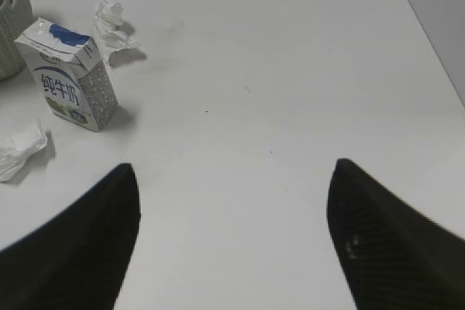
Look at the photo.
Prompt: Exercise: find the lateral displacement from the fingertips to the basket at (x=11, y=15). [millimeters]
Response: Left 252 mm.

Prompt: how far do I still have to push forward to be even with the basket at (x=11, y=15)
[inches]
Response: About 14.0 in.

